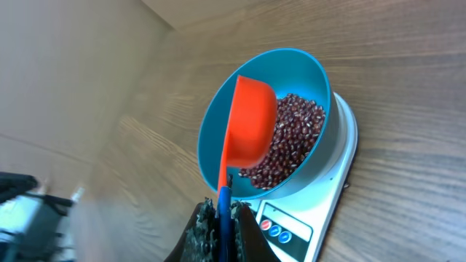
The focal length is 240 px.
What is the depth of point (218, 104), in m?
0.312
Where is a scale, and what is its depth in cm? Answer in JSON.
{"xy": [293, 217], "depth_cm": 25.9}
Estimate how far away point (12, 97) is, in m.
0.706
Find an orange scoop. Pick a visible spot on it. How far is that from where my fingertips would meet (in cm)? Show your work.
Where the fingertips would meet: at (230, 216), depth ≈ 9.5 cm
Orange scoop: at (253, 111), depth ≈ 14.0 cm
Forward = object depth - fingertip depth = 14.0 - 9.5 = 4.5 cm
Right of the fingertips ≈ 1.3 cm
Down from the fingertips ≈ -4.6 cm
Distance = √(forward² + right² + down²) = √(4.5² + 1.3² + (-4.6)²) = 6.6 cm
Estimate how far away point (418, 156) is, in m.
0.222
